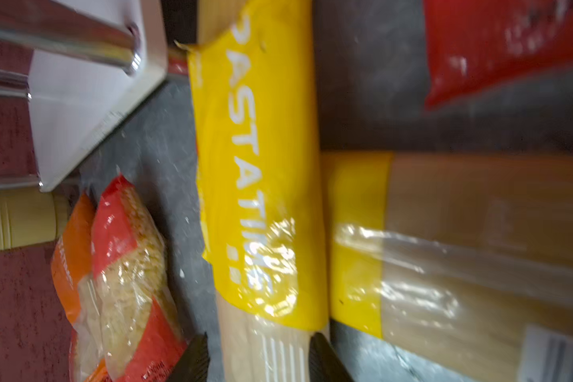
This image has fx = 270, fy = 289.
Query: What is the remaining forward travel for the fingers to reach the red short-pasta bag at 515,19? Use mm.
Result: Approximately 37mm.
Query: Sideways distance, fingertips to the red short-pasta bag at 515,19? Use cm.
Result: Right: 8.4cm.
